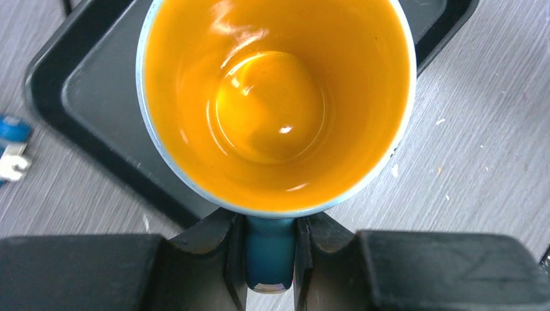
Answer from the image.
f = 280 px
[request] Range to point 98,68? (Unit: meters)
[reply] I'd say 0.240 m.
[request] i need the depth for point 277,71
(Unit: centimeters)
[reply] I'd say 13.2 cm.
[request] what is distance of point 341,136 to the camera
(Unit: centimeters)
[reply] I'd estimate 11.5 cm.
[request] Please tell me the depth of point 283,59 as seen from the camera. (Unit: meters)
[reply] The camera is 0.131 m from point 283,59.
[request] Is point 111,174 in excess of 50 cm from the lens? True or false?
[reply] false
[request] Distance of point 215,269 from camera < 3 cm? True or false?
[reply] false
